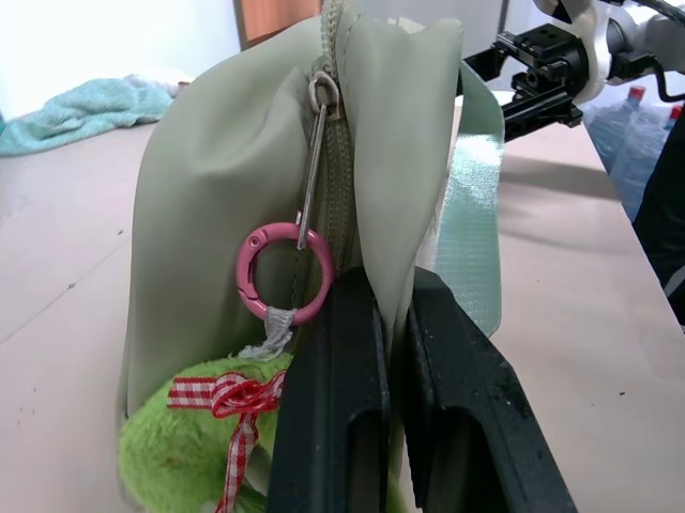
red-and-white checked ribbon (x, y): x=231, y=402
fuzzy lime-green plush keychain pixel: x=177, y=438
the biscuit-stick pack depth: Not in view.
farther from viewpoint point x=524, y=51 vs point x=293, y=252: Point x=524, y=51.
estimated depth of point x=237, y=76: 108 mm.
